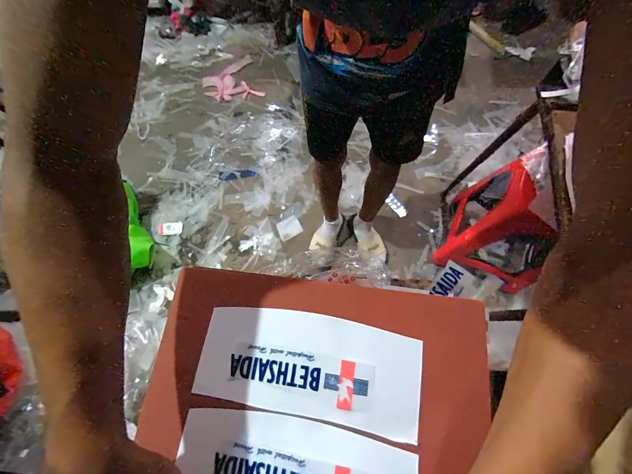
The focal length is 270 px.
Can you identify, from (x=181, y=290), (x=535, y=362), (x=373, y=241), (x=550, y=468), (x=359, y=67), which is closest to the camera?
(x=550, y=468)

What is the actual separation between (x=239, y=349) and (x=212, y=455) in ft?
0.352

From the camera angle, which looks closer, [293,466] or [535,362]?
[535,362]

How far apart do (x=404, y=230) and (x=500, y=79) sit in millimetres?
980

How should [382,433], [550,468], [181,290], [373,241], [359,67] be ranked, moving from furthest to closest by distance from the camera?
[373,241] > [359,67] > [181,290] > [382,433] > [550,468]

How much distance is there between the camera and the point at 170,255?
1.229 m

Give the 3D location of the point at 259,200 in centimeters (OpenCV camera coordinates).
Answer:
(-26.8, -17.2, 128.7)

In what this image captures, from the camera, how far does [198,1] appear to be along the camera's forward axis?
1.510m

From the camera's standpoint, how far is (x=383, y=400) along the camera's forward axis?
294 millimetres

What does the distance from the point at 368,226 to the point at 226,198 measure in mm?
678

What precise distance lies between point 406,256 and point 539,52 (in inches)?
52.32

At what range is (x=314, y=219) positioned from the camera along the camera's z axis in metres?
1.229

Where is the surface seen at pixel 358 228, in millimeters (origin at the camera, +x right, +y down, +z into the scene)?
(176, -34, 1133)

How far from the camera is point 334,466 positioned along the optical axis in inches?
11.07

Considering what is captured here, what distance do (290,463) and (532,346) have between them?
25.7cm

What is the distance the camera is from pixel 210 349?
327mm

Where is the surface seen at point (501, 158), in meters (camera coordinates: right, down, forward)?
(0.870, -0.370, 1.284)

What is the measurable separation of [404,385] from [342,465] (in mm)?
103

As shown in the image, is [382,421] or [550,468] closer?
[550,468]

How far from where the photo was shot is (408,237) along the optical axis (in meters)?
1.208

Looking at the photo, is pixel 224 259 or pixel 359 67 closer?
pixel 359 67

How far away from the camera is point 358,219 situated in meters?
1.143

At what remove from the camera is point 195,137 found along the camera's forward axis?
139.5cm
